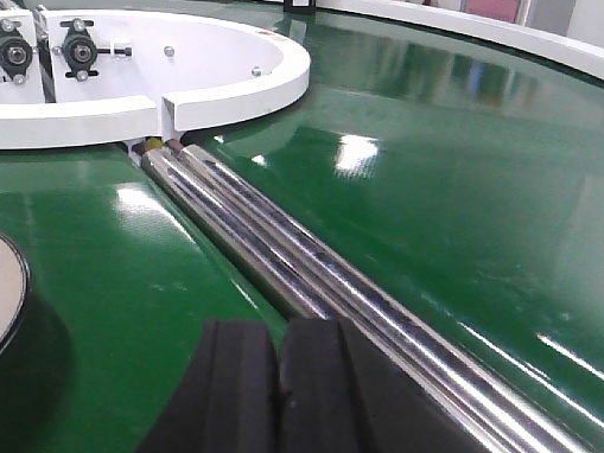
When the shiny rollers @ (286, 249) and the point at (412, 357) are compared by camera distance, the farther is the shiny rollers @ (286, 249).
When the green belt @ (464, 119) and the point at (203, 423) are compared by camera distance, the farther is the green belt @ (464, 119).
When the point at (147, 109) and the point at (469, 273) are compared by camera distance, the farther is the point at (147, 109).
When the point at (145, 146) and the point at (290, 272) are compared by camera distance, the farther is the point at (145, 146).
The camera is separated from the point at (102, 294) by 378 millimeters.
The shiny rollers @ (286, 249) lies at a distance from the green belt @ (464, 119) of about 405 millimeters.
